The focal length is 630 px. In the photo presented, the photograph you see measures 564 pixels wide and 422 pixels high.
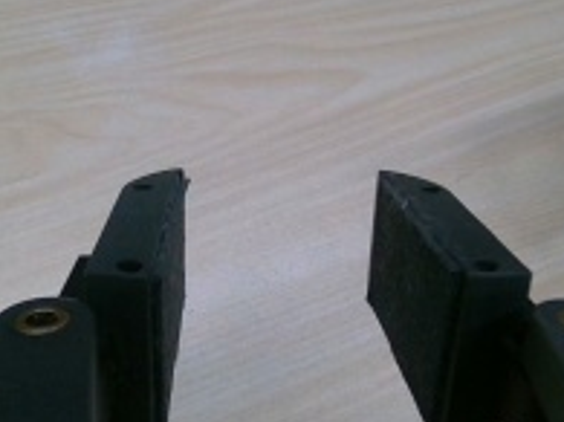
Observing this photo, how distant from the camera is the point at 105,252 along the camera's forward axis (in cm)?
8.2

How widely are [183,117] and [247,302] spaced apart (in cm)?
7.7

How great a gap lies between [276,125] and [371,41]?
68 millimetres

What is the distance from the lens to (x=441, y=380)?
0.282 feet

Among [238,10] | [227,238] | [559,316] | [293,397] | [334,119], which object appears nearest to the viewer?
[559,316]

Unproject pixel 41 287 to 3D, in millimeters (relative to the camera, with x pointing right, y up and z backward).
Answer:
(-69, -22, -174)

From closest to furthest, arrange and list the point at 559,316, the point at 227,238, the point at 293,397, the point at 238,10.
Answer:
the point at 559,316 < the point at 293,397 < the point at 227,238 < the point at 238,10

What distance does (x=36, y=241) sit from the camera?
18.3 cm

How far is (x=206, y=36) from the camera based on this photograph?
0.830 ft

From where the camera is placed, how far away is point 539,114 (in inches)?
10.05

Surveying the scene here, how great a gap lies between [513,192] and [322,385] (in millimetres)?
105

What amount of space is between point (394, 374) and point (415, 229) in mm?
92

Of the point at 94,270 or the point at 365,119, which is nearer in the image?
the point at 94,270

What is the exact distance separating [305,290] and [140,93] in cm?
9.7

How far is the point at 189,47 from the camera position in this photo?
0.811 ft

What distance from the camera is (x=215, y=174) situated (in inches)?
8.25

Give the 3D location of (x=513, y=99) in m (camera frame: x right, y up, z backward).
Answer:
(0.092, 0.044, -0.258)

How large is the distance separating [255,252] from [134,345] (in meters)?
0.11

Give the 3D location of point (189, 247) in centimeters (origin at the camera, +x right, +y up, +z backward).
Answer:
(-2.9, -1.1, -19.0)

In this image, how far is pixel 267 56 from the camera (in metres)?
0.25

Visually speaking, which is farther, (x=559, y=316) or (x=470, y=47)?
(x=470, y=47)

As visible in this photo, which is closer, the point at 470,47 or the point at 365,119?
the point at 365,119

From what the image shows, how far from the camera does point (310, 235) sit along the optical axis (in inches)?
7.88
